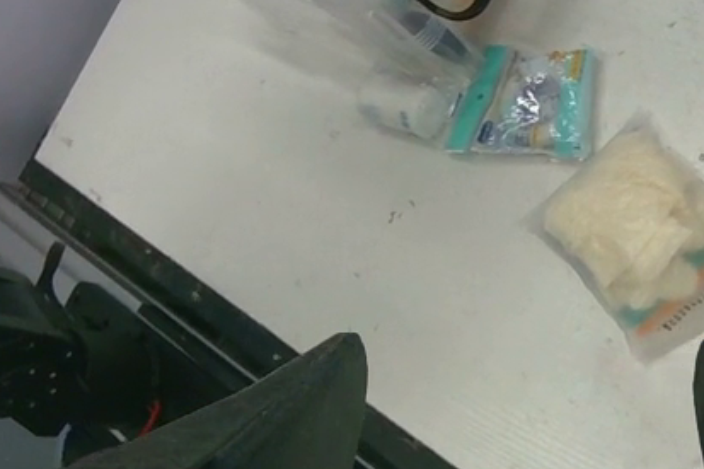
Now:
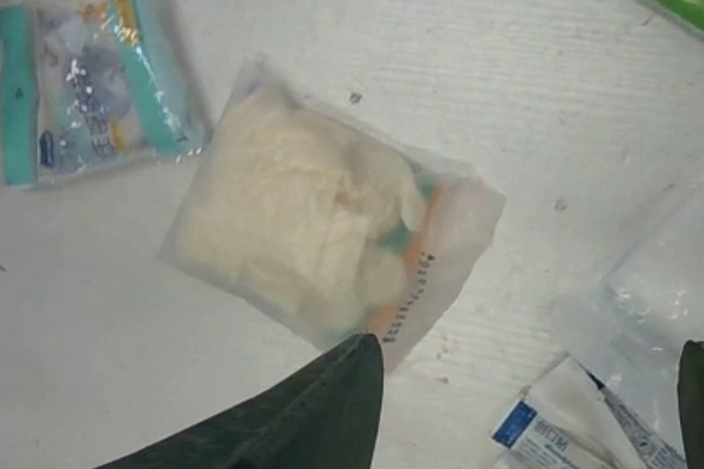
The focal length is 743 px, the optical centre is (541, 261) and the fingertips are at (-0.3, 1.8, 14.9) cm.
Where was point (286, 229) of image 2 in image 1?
[629, 219]
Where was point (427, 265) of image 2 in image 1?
out of view
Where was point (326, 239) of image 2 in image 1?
[654, 235]
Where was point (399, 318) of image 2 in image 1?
[681, 313]
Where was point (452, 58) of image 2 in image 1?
out of view
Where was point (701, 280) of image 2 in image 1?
out of view
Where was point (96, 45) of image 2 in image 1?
[548, 76]
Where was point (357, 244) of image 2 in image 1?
[673, 246]
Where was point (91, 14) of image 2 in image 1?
[555, 56]
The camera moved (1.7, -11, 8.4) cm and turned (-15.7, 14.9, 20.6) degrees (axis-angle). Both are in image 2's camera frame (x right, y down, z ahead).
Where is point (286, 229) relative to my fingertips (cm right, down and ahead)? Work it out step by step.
Match in image 1: (629, 219)
Lens distortion: small
With the camera's turn undone = (629, 219) rotated by (15.7, -14.9, -20.6) degrees = (377, 14)
Shift in y = 14 - 229 = -215 px
Pixels from centre = 14 - 261 = -247 px
Depth = (focal length * move down - pixels from centre * move ahead) / shift = (743 * (-11) - (-247) * 8.4) / (-215) = (-8173 - (-2074.8)) / (-215) = -6098.2 / (-215) = 28.4 cm
Right of the camera = (x - centre x) * depth / focal length = (286 - 541) * 28.4 / 743 = -9.7 cm
Down from the camera = (y - centre y) * depth / focal length = (229 - 261) * 28.4 / 743 = -1.2 cm
From the fingertips = (right, down, depth) - fingertips = (-9.7, -1.2, 28.4) - (-0.3, 1.8, 14.9) = (-9.4, -3.0, 13.5) cm
Would closing now pinch that exact spot? no
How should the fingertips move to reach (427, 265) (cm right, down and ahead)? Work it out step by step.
Match in image 1: out of view, so can't triangulate
Estimated depth: about 29.6 cm
Right of the camera = (x - centre x) * depth / focal length = (427 - 541) * 29.6 / 743 = -4.5 cm
Down from the camera = (y - centre y) * depth / focal length = (265 - 261) * 29.6 / 743 = 0.2 cm
From the fingertips = (right, down, depth) - fingertips = (-4.5, 0.2, 29.6) - (-0.3, 1.8, 14.9) = (-4.2, -1.6, 14.7) cm
Would closing now pinch that exact spot? no
